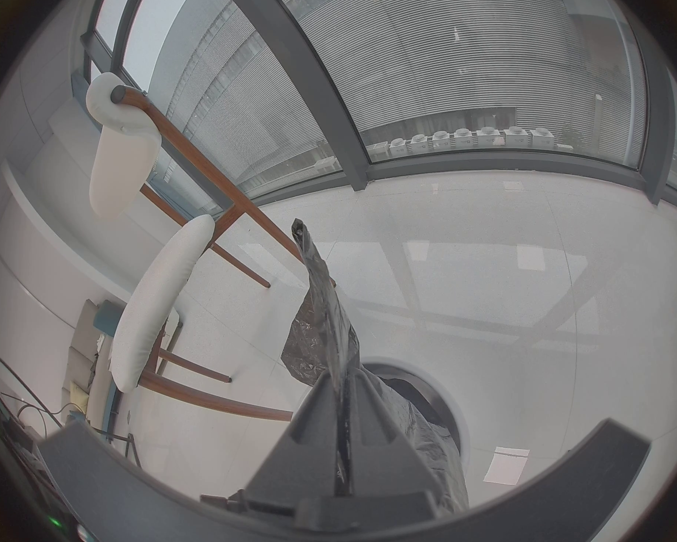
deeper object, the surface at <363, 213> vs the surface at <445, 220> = The surface at <363, 213>.
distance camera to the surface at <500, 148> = 0.554 metres.
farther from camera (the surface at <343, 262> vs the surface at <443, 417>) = The surface at <343, 262>.
